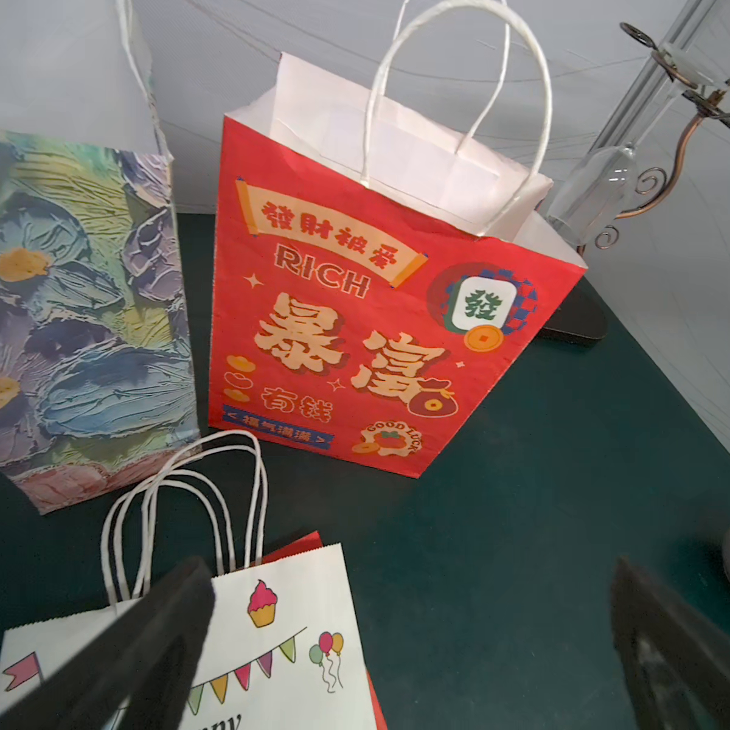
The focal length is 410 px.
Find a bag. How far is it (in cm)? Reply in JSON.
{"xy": [377, 312], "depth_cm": 26.6}
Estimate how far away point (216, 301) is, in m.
0.272
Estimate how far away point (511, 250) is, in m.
0.224
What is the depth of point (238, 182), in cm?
21.0
